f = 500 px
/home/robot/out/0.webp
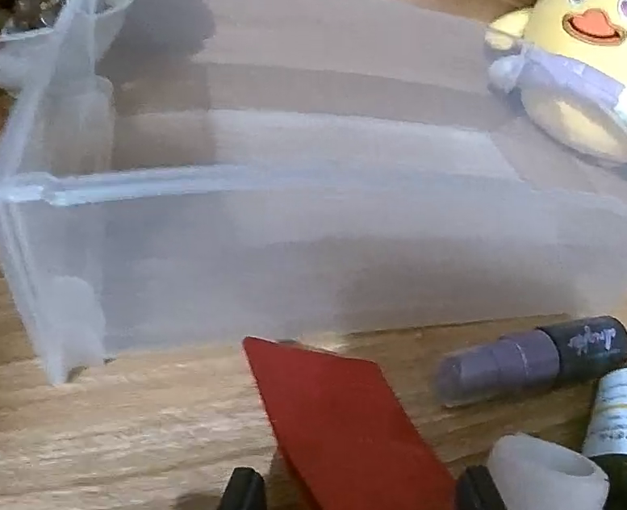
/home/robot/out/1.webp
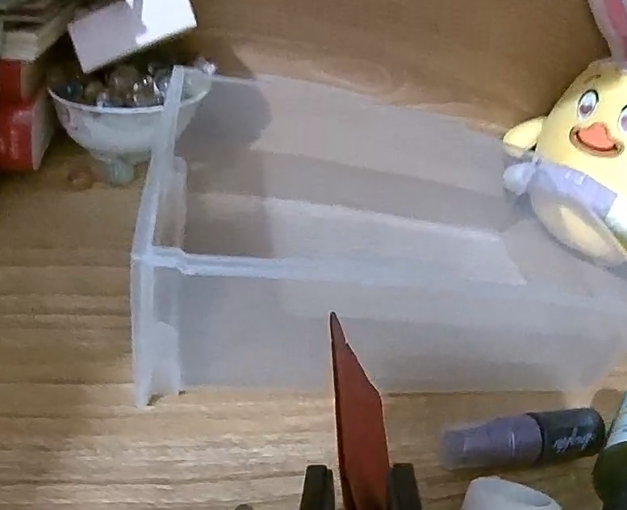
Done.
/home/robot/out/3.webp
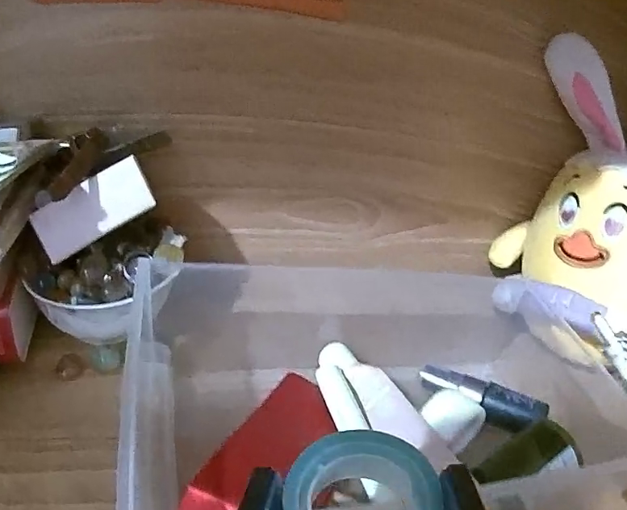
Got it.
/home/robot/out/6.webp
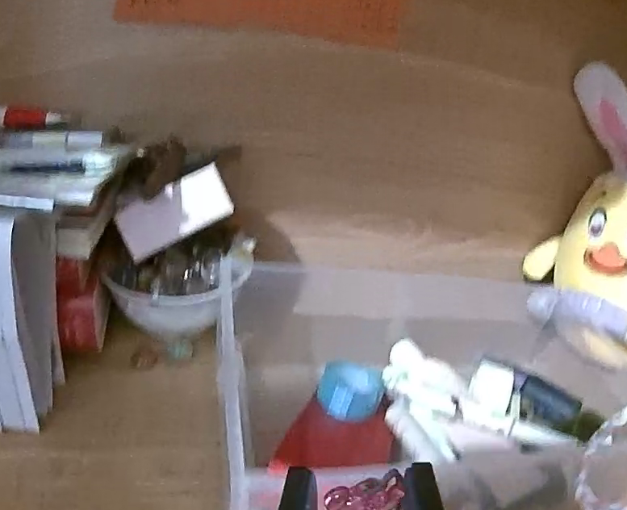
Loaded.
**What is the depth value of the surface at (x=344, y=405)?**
I'd estimate 11 inches.

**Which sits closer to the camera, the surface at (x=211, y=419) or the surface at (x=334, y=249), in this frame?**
The surface at (x=211, y=419) is closer.

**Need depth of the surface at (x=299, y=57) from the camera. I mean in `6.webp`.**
Close to 14 inches.

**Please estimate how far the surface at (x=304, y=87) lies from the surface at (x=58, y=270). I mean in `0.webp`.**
~8 inches

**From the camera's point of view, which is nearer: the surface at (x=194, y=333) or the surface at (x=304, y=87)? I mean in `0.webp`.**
The surface at (x=194, y=333), by the look of it.

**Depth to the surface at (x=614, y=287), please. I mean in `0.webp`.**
It's roughly 8 inches from the lens.

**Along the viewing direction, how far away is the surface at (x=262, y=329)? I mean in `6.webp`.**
13 inches.

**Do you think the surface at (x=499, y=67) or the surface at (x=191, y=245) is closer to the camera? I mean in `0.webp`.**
That would be the surface at (x=191, y=245).

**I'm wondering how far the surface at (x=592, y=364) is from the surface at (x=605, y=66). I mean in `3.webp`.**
~11 inches

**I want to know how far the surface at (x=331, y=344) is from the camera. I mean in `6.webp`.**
It's about 13 inches away.

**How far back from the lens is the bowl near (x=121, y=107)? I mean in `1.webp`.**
Around 10 inches.

